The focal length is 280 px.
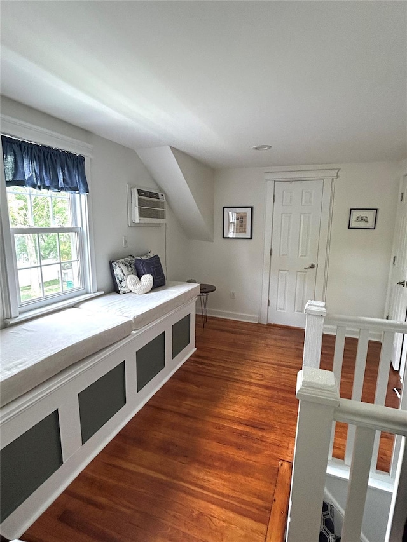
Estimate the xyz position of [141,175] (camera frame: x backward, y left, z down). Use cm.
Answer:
(-328, 72, -111)

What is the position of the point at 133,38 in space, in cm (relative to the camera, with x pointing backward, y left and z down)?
(-116, 29, -96)

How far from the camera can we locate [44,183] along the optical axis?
2088 millimetres

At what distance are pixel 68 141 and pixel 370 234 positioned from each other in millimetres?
3516

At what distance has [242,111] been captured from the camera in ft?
6.32

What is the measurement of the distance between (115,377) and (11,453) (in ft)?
2.45

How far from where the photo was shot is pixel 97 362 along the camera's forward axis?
180 cm

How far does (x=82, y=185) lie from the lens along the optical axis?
2.40m

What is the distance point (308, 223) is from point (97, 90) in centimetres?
301

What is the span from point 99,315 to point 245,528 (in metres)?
1.60

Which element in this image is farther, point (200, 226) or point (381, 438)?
point (200, 226)

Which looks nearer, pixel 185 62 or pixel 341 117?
pixel 185 62

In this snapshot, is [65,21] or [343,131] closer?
[65,21]

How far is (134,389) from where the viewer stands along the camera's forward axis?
7.34 feet

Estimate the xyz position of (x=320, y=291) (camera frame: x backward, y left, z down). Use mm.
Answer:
(-3869, -1620, 290)

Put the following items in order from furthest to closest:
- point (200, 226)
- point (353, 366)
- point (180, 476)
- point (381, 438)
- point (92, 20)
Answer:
1. point (200, 226)
2. point (353, 366)
3. point (381, 438)
4. point (180, 476)
5. point (92, 20)

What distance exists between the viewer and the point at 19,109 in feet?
6.20

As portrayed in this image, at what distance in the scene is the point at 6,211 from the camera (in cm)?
185

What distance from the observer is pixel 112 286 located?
2.91m

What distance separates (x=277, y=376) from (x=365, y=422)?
2.09 meters

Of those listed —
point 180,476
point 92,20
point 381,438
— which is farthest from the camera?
point 381,438

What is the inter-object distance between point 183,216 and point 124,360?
2461mm

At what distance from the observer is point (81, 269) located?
8.48 ft
